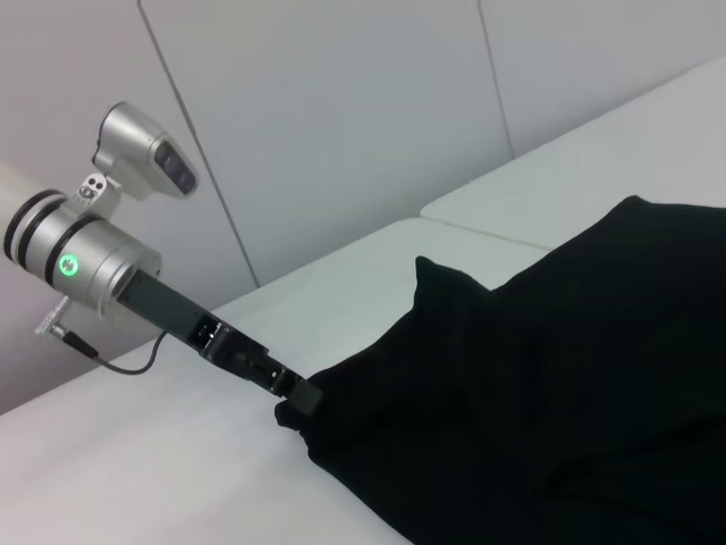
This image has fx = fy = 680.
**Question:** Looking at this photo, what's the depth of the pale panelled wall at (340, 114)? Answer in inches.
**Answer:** 32.7 in from the camera.

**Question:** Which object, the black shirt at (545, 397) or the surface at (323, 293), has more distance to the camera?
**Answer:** It would be the surface at (323, 293).

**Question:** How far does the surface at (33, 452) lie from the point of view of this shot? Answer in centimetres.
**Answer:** Its depth is about 58.9 cm.

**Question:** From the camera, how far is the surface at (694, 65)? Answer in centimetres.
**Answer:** Its depth is about 101.8 cm.

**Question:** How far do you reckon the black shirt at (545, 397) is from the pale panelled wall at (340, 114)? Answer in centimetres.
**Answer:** Roughly 50.3 cm in a straight line.

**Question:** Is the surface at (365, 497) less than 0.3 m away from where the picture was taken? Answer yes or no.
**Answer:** No.

